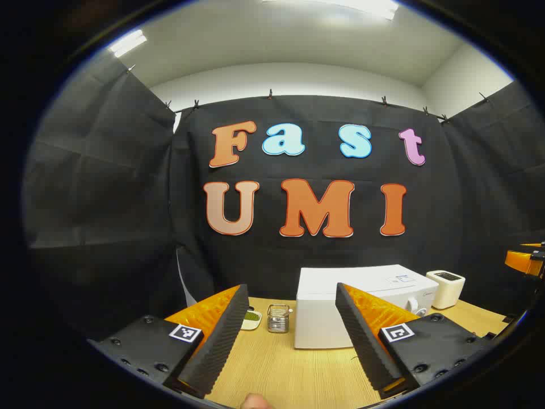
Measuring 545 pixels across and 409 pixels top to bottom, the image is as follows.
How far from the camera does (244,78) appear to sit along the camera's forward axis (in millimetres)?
1057

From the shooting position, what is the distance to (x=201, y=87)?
1.09m

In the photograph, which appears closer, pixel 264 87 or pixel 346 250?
pixel 346 250

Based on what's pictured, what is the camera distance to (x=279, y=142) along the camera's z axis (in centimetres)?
94.2

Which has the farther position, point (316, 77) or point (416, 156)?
point (316, 77)

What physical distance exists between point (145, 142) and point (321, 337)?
119.1 cm

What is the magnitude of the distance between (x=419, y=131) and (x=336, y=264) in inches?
43.52

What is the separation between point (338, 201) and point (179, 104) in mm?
1384

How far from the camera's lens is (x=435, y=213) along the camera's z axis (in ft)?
2.42

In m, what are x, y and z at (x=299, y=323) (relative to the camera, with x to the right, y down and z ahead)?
(0.059, 0.334, 0.356)

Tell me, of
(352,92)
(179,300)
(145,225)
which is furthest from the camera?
(352,92)

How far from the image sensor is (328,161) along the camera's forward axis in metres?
0.88

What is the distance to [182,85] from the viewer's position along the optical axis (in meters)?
1.12

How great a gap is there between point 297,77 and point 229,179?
989 mm

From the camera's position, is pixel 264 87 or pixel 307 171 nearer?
pixel 307 171

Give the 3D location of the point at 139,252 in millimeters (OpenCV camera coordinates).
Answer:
(-619, 241, 643)

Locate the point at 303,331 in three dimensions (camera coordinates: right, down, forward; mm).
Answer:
(69, 368, 352)

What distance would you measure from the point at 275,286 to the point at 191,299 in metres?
0.54

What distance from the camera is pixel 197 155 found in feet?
3.19

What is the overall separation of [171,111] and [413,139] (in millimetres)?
1593

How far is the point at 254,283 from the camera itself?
865mm

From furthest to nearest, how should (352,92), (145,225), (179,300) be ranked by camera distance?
(352,92), (179,300), (145,225)

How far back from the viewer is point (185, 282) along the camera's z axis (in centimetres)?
88.9
